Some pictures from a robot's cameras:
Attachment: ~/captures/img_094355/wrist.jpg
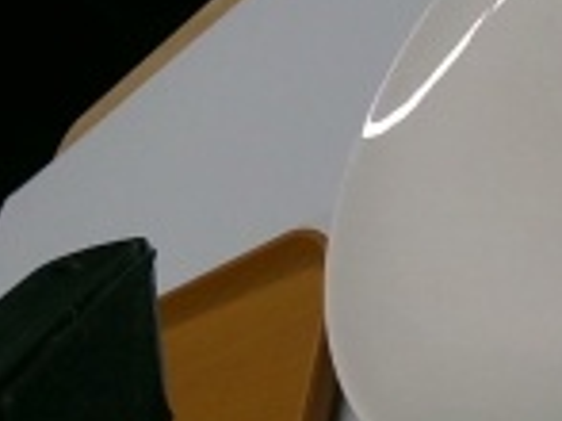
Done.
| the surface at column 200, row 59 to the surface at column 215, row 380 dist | 282 mm |
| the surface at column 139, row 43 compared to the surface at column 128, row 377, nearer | the surface at column 128, row 377 |
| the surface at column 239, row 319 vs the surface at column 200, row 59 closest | the surface at column 239, row 319 |
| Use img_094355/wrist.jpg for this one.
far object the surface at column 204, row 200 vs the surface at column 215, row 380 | the surface at column 204, row 200 |
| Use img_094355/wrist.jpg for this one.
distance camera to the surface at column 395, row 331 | 208 mm |
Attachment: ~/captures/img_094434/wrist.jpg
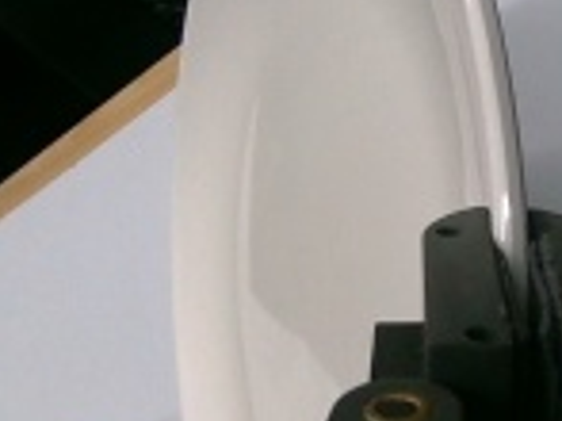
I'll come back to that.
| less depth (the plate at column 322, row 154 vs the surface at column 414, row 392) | the surface at column 414, row 392 |
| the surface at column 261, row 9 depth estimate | 237 mm |
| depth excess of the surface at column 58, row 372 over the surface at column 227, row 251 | 128 mm |
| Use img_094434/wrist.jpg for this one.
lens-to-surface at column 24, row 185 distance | 647 mm |
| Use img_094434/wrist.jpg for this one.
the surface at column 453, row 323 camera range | 83 mm |
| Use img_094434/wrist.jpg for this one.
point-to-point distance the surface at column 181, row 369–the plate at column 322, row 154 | 87 mm |
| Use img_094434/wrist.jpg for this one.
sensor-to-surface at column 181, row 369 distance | 263 mm |
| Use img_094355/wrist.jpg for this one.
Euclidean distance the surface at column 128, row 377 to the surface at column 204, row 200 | 318 mm |
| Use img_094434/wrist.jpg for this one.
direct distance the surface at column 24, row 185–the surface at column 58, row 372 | 287 mm |
